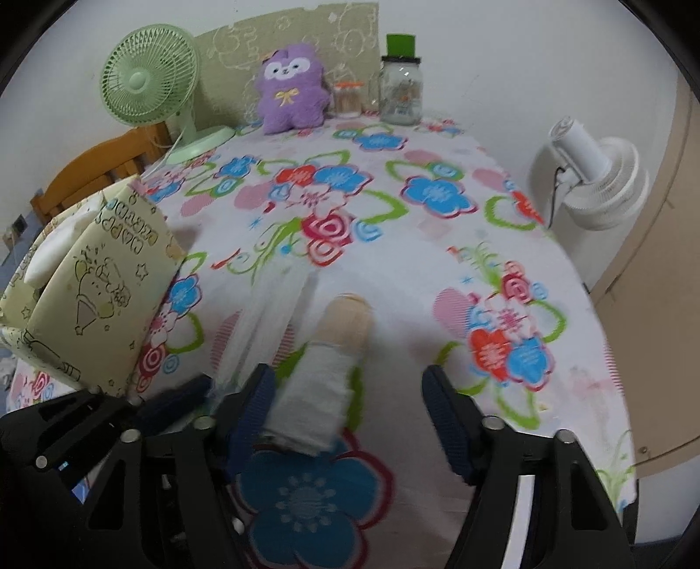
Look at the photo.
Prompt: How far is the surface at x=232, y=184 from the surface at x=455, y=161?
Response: Roughly 301 mm.

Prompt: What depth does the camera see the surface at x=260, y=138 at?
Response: Roughly 425 mm.

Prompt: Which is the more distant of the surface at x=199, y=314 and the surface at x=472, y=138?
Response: The surface at x=472, y=138.

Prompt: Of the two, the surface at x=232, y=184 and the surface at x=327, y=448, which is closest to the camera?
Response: The surface at x=327, y=448.

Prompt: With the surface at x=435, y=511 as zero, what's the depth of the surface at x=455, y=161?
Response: Roughly 216 mm.

